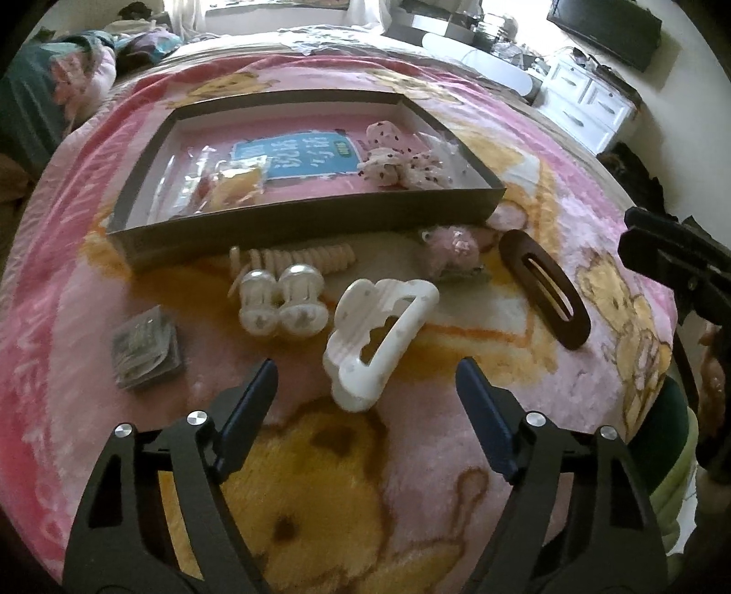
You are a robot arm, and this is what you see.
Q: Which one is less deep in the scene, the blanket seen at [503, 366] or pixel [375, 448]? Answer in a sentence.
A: It looks like pixel [375, 448] is nearer.
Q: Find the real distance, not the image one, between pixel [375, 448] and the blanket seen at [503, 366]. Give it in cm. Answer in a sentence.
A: I'd say 9.0 centimetres.
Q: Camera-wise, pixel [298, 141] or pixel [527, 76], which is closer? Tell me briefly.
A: Going with pixel [298, 141].
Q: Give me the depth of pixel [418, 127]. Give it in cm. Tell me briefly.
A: Around 30.0 centimetres.
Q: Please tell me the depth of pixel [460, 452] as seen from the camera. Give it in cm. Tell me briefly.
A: About 11.8 centimetres.
